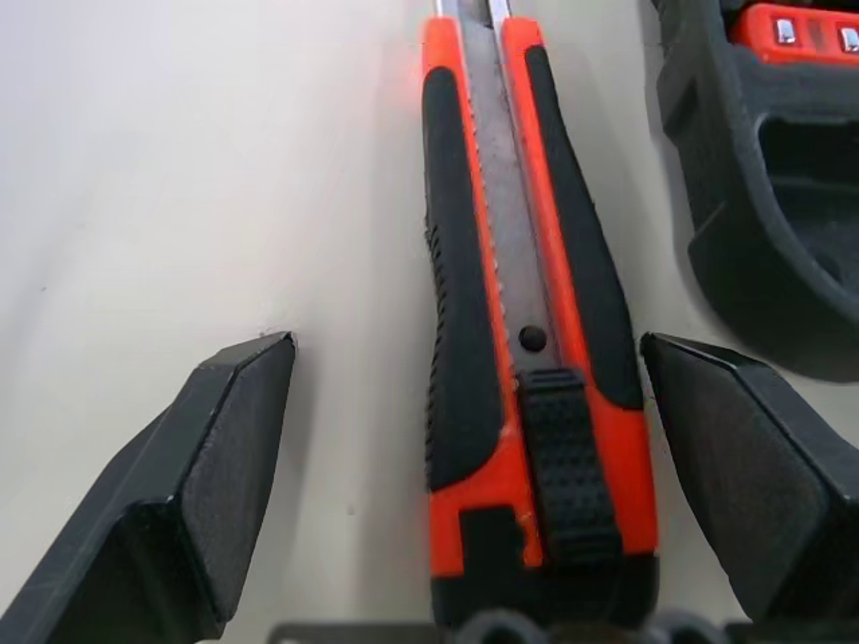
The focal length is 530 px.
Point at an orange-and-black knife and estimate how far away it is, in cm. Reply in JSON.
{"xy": [541, 479], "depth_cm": 7.9}
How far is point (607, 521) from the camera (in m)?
0.075
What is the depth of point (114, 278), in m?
0.109
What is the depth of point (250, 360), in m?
0.080
